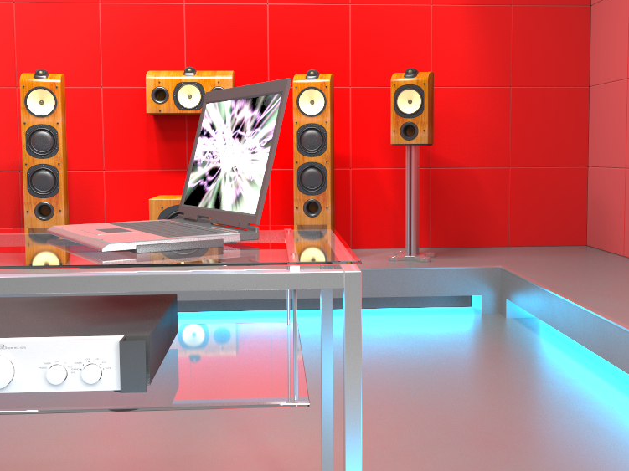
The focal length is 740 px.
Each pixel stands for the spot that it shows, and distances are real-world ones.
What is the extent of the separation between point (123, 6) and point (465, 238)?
252 cm

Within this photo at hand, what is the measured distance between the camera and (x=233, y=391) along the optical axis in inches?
45.4

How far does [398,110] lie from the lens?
402 cm

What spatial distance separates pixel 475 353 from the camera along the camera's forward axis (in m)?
3.15

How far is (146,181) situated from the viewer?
4.51 metres

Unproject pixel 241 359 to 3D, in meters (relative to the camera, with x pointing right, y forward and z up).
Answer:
(-0.13, 1.33, -0.22)

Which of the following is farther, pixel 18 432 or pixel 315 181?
pixel 315 181

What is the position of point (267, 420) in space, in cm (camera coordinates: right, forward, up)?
(-15, 238, -59)

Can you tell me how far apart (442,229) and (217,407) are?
12.1 ft

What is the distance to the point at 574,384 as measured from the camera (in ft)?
8.93

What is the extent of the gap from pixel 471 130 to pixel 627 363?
7.69 ft

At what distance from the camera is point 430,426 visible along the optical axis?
2.32 metres

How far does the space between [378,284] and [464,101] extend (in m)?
1.43

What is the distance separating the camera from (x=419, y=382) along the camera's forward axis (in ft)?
9.04

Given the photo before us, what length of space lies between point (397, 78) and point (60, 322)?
3090 millimetres

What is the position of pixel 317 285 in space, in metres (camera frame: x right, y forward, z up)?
(0.00, 1.06, -0.07)

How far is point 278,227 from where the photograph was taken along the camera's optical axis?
5.06ft

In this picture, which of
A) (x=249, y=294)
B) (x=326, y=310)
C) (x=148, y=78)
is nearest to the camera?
(x=326, y=310)

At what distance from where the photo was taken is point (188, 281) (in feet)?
3.46

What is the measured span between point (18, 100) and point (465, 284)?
2.81 metres

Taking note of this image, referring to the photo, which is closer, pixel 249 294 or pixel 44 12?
pixel 249 294

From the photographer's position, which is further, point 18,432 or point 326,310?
point 18,432

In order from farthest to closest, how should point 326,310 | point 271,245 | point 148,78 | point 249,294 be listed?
1. point 148,78
2. point 249,294
3. point 326,310
4. point 271,245
